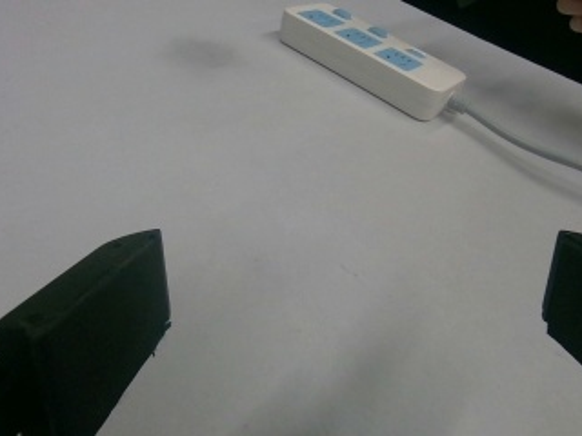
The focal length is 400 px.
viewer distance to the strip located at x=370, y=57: 0.316 m
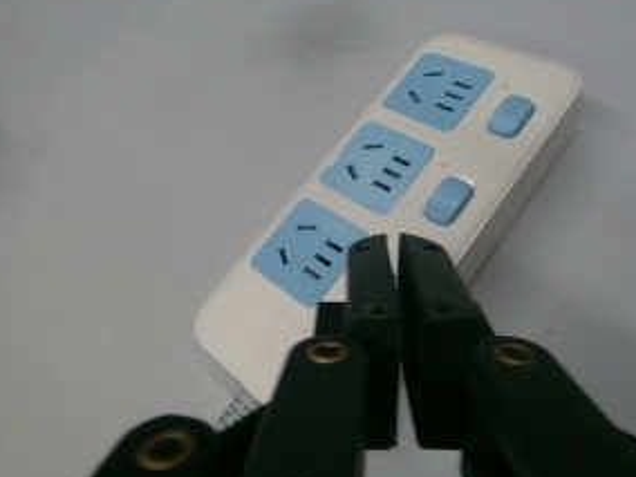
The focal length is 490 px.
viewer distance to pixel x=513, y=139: 0.173 m
